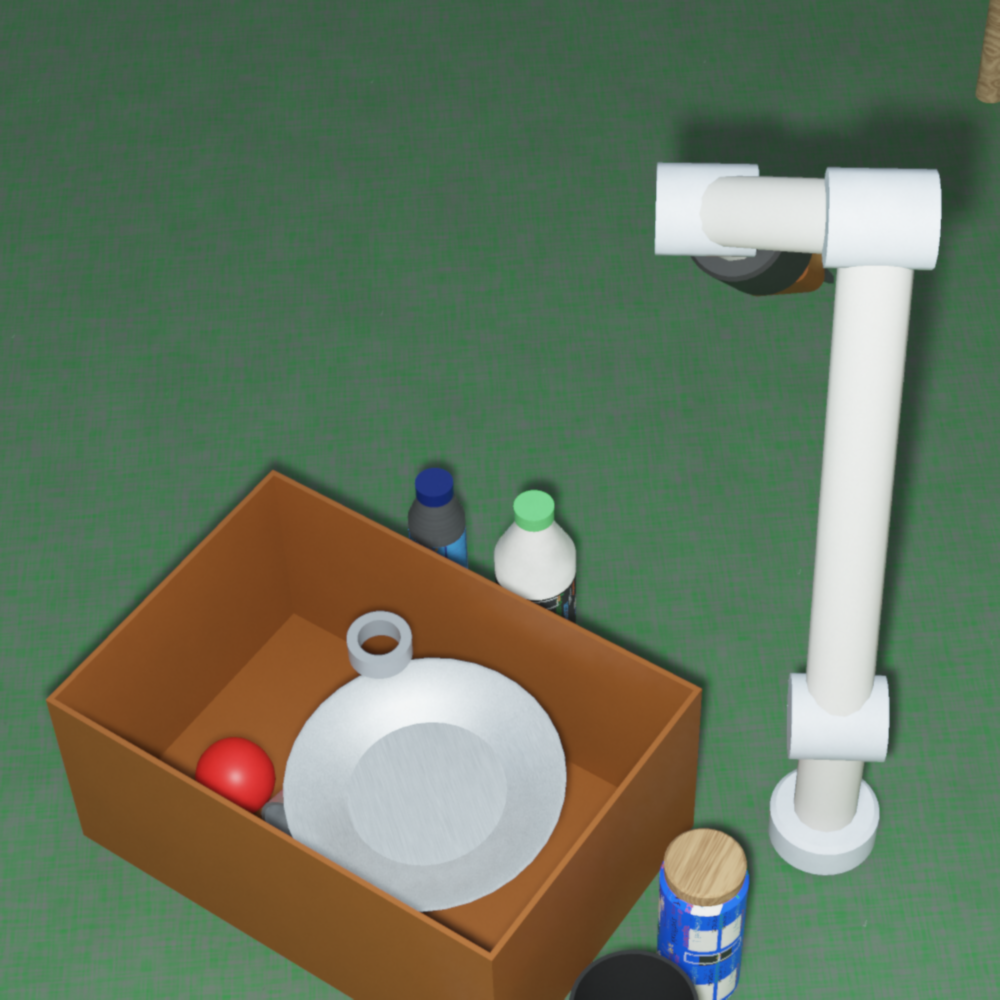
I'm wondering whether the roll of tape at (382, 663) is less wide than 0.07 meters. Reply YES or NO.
YES

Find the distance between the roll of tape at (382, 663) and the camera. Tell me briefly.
Roughly 1.75 meters.

